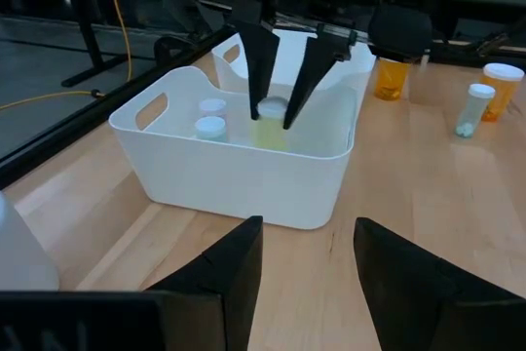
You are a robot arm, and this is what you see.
- How far left or right of the fingertips is the yellowish bottle at (x=503, y=76)? Tell me briefly.
- 0.266 meters right, roughly.
- How far does the camera sit from the yellowish bottle at (x=503, y=76)? Answer in a sentence.
- It's about 0.391 meters away.
- To center the gripper's aim on the yellowish bottle at (x=503, y=76), which vertical direction in the camera picture? Answer in a sentence.
- Shift up.
